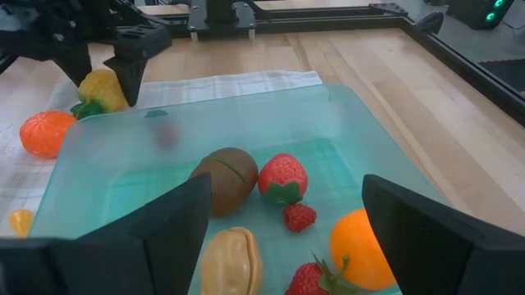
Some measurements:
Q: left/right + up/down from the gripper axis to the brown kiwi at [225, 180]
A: 3.9 cm to the left, 4.6 cm down
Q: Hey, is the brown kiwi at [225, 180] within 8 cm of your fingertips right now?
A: no
